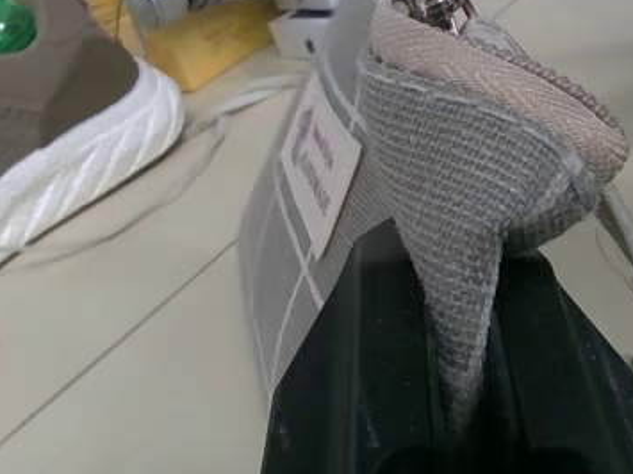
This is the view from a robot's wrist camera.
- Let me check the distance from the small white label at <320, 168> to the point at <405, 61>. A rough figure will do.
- 81 millimeters
